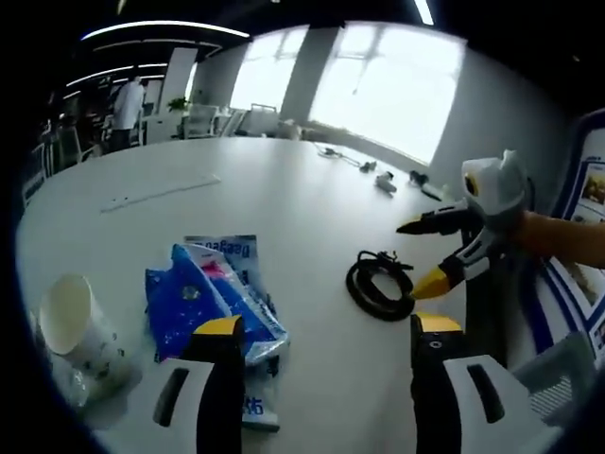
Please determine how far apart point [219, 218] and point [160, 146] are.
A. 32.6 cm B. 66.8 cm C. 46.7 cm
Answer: B
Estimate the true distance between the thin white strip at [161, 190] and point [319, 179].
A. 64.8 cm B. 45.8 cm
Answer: B
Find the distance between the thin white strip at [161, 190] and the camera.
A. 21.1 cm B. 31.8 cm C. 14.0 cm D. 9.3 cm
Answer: B
